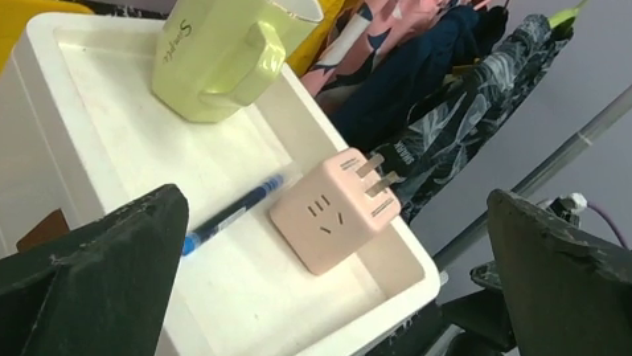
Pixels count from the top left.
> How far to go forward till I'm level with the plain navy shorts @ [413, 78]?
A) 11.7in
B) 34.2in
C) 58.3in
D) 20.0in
A
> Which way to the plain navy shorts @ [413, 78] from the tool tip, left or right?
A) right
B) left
A
